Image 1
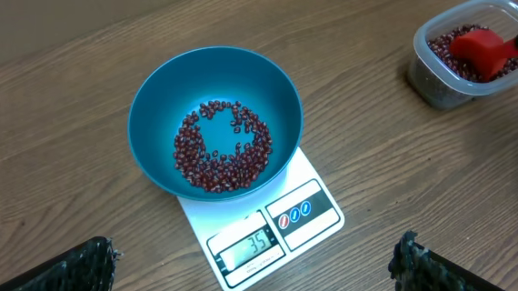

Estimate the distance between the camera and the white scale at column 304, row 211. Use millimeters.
327 millimetres.
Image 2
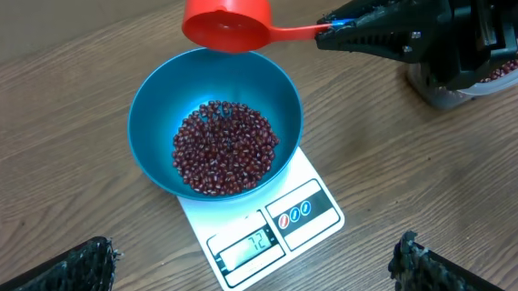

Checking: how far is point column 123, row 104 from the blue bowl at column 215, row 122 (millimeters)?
155 millimetres.
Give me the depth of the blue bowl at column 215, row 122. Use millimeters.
344 millimetres.
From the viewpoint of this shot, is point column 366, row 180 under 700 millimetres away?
Yes.
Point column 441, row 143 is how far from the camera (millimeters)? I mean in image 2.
383 millimetres.
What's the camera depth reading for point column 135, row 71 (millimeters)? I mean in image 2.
432 millimetres.
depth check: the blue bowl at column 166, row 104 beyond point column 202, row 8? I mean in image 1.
No.
